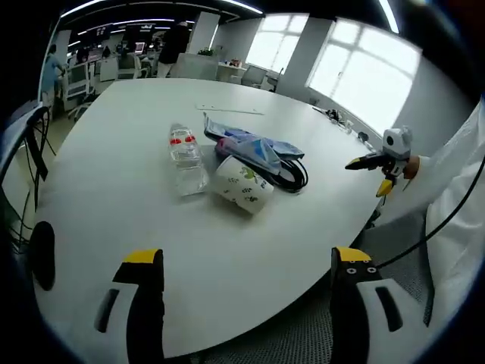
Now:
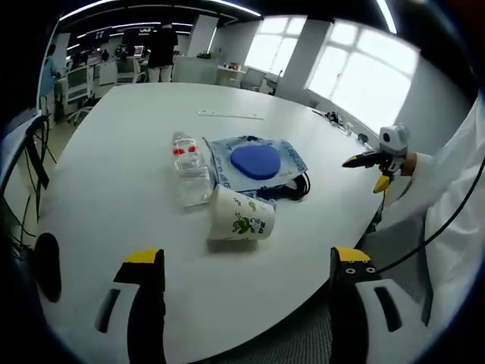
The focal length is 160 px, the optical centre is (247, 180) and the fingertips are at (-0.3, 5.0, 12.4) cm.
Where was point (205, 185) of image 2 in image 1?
[201, 174]
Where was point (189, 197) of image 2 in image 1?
[185, 186]
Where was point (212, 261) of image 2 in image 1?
[210, 250]
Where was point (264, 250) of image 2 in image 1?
[262, 240]
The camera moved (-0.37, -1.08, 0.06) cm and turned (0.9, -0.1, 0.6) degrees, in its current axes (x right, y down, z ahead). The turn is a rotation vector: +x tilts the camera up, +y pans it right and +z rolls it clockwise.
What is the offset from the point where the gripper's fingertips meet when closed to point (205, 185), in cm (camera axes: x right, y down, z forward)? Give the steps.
Same point in image 1: (201, 174)
Lens distortion: small
With the camera's turn undone = (201, 174) rotated by (-0.9, 0.1, -0.6) degrees = (201, 177)
Shift in y = 177 - 185 = -8 px, too small to triangulate
Depth ≈ 24.4 cm
Right of the camera = (x - centre x) * depth / focal length = (205 - 247) * 24.4 / 160 = -6.4 cm
Down from the camera = (y - centre y) * depth / focal length = (185 - 180) * 24.4 / 160 = 0.8 cm
From the fingertips = (right, down, depth) - fingertips = (-6.4, 0.8, 24.4) - (-0.3, 5.0, 12.4) = (-6.1, -4.2, 12.0) cm
Between the fingers? no
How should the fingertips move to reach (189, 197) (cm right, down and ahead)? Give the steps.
Same point in image 1: (185, 186)
Lens distortion: small
With the camera's turn undone = (185, 186) rotated by (-0.9, 0.1, -0.6) degrees = (185, 189)
Shift in y = 189 - 197 = -8 px, too small to triangulate
Depth ≈ 23.6 cm
Right of the camera ≈ -9.1 cm
Down from the camera ≈ 2.6 cm
From the fingertips = (right, down, depth) - fingertips = (-9.1, 2.6, 23.6) - (-0.3, 5.0, 12.4) = (-8.8, -2.4, 11.2) cm
Between the fingers? no
